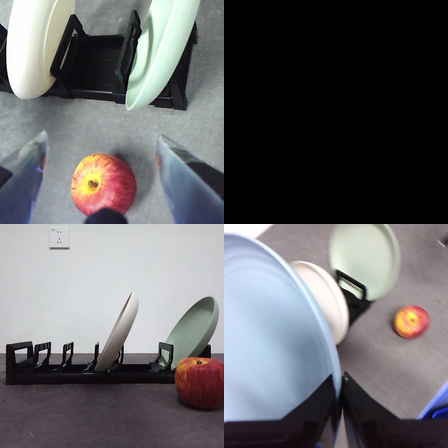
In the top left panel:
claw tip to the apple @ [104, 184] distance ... 15.4 cm
